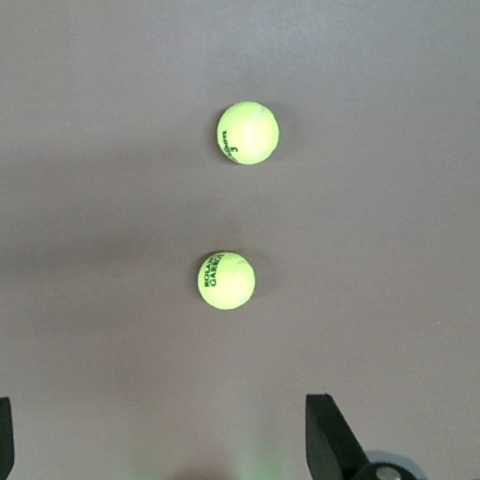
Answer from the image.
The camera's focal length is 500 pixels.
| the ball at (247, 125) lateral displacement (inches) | right: 2.8 |
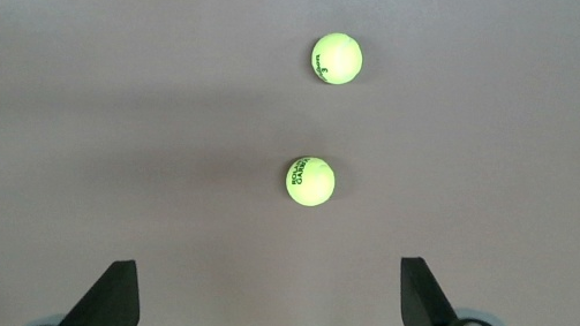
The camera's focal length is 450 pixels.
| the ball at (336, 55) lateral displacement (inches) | right: 2.4 |
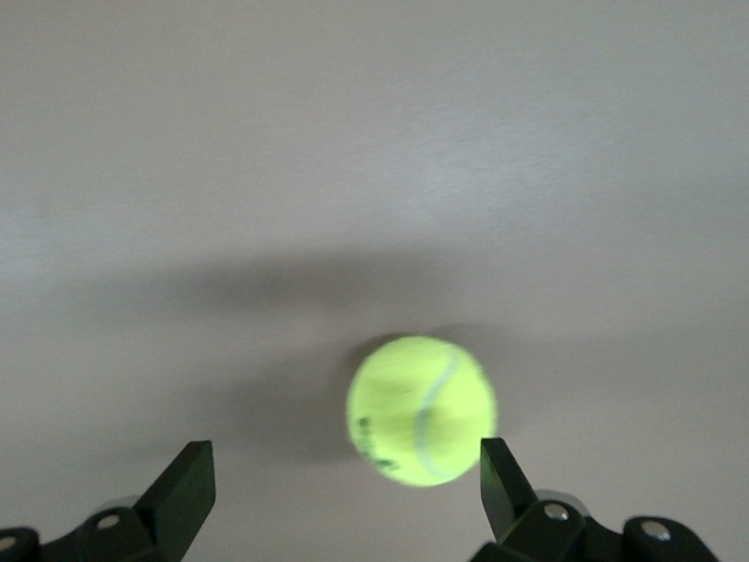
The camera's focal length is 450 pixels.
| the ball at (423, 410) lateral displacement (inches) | right: 1.2 |
